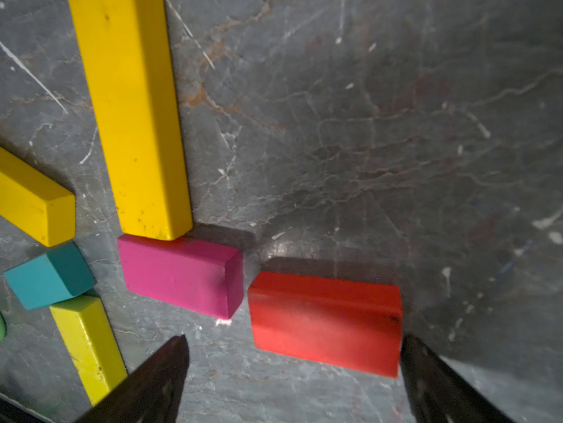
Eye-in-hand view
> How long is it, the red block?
~5.9 cm
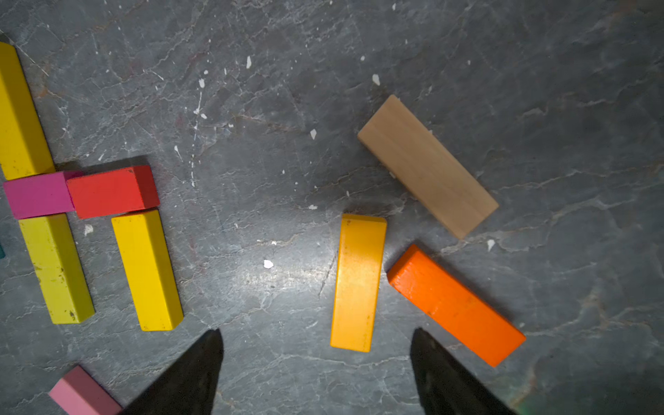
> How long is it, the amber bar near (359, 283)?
~9.2 cm
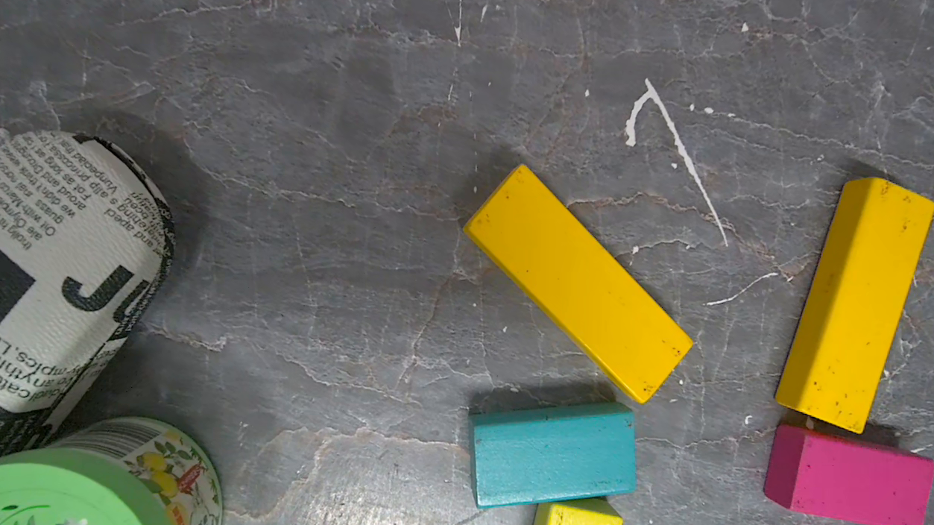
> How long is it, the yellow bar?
~9.2 cm
